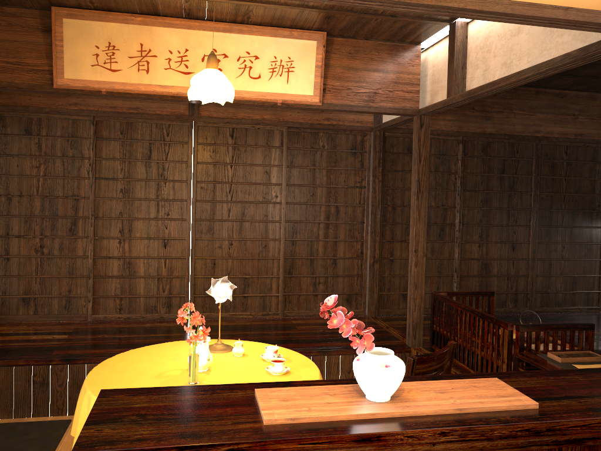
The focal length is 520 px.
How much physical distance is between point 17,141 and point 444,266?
4598mm

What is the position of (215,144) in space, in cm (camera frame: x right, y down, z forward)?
(-86, -66, 526)

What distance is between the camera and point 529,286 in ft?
19.8

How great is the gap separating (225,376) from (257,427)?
4.30 feet

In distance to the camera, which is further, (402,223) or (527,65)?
(402,223)

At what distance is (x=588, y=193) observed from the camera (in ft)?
20.2

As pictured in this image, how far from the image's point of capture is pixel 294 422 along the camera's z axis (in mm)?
1697

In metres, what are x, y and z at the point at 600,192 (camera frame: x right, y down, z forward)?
(3.57, -0.22, 6.19)

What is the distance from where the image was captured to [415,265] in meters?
4.48

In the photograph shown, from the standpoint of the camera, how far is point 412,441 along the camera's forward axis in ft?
5.49

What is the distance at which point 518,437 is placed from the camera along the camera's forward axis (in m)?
1.75

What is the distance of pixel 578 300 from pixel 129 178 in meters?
5.28

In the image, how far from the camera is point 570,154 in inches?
240

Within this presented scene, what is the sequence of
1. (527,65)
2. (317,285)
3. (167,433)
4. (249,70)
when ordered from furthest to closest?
1. (317,285)
2. (249,70)
3. (527,65)
4. (167,433)

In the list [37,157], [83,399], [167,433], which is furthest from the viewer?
[37,157]

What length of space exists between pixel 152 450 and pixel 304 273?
4.07 meters

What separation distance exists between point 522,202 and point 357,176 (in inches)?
78.6

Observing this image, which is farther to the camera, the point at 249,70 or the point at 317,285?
the point at 317,285

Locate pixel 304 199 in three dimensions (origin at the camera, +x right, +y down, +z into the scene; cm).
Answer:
(4, -11, 553)

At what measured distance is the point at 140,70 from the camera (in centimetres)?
395

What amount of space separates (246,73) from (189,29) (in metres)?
0.53

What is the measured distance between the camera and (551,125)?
6012mm

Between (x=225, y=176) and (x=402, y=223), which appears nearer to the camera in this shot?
(x=225, y=176)
